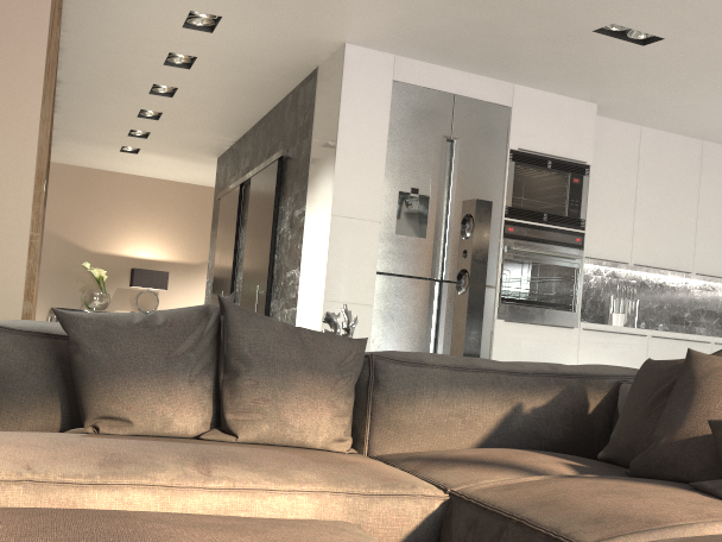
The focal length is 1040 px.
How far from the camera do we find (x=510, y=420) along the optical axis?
311 centimetres

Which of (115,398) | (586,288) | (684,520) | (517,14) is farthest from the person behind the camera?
(586,288)

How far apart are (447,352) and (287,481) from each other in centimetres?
434

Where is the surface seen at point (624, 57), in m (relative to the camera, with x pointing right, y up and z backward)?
(1.53, 1.23, -6.03)

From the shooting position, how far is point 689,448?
2.37 m

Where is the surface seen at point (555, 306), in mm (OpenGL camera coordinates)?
(1306, -235, -6944)

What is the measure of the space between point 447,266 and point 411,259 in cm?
26

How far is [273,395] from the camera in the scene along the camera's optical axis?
8.87 feet

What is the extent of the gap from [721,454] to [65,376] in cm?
167

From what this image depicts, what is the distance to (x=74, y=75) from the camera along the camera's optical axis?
785 cm

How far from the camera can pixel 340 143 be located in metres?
6.28

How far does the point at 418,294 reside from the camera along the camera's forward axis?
6476 millimetres

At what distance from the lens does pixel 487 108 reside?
22.1 ft

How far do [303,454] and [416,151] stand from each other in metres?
4.15

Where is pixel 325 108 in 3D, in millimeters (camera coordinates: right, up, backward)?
(-212, 1009, -6608)

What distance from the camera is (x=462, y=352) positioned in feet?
12.3

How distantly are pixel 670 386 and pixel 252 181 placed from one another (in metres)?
6.18

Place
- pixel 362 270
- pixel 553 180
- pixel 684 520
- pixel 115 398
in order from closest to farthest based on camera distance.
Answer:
pixel 684 520 < pixel 115 398 < pixel 362 270 < pixel 553 180

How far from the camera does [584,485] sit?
2.19 metres

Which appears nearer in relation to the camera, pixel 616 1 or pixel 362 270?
pixel 616 1

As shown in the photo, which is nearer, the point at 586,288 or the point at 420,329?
the point at 420,329

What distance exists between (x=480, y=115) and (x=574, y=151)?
0.77 m
